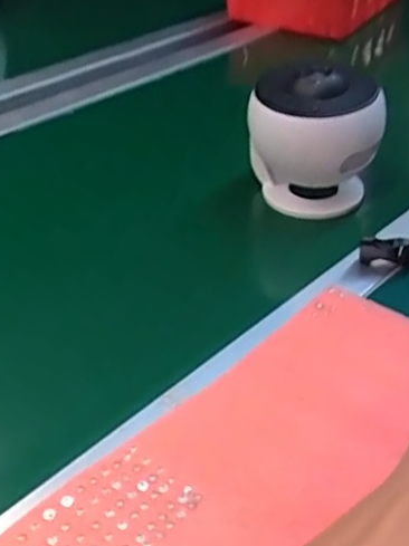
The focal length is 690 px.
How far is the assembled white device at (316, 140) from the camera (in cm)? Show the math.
Endpoints: (316, 61), (316, 219)
Actual span ≈ 13.9 cm
Apparent span = 219 - 61 = 158 px
Depth = focal length · actual span / apparent span = 690 · 13.9 / 158 = 60.7 cm
